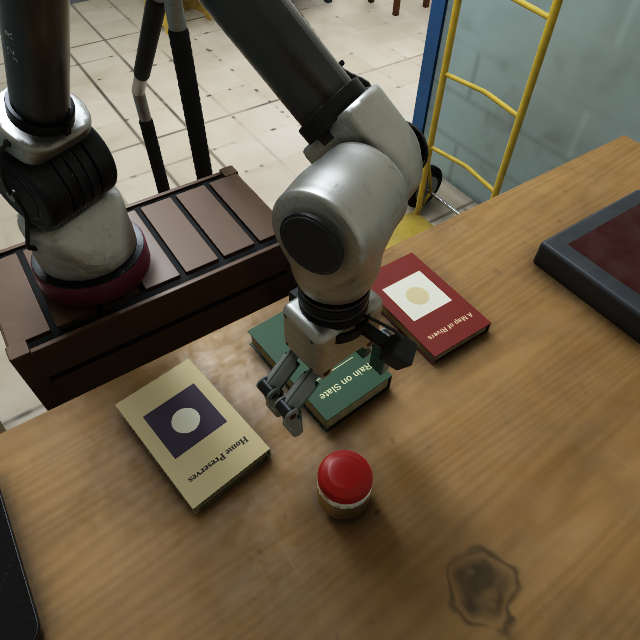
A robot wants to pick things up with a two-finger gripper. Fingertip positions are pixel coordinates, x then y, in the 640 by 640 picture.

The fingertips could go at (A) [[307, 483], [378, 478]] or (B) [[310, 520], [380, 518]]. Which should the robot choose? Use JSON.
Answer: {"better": "A", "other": "slips"}

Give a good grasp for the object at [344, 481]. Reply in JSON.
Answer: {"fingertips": [[307, 479], [380, 490]]}

